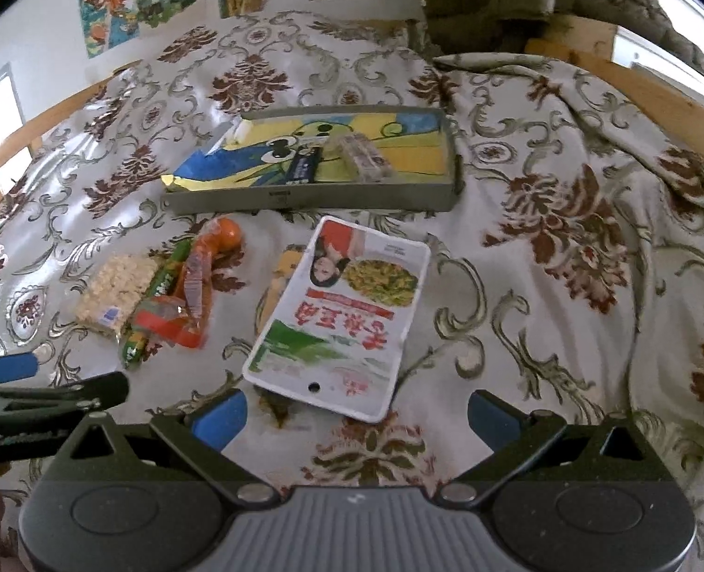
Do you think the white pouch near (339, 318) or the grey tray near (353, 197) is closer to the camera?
Going with the white pouch.
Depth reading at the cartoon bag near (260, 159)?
Depth: 478 mm.
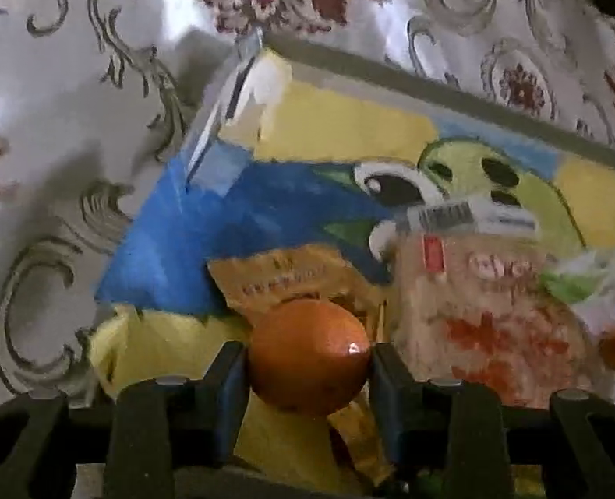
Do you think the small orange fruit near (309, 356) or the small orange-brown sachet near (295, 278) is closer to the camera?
Going with the small orange fruit.
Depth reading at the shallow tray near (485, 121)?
Depth: 343 mm.
